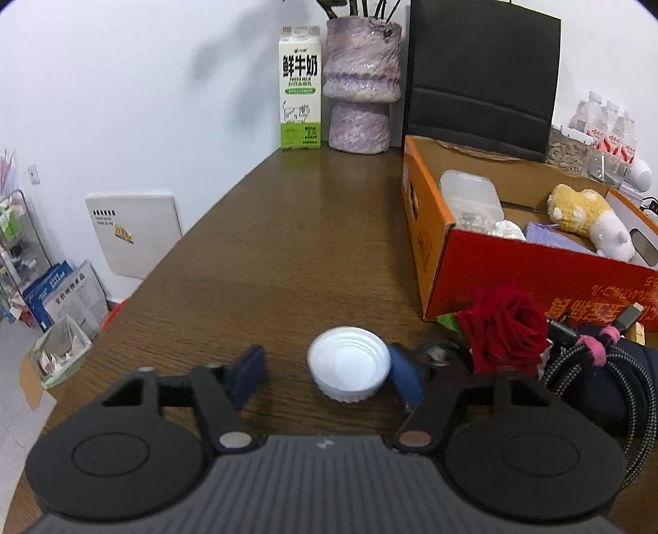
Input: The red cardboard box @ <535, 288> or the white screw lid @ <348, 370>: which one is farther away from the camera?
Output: red cardboard box
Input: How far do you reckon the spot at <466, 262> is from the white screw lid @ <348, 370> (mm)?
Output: 88
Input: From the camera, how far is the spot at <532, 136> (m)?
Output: 0.404
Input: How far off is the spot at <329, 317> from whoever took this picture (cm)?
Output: 20.2
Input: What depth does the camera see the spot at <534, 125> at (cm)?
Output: 39.2
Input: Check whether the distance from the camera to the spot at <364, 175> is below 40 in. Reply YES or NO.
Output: YES
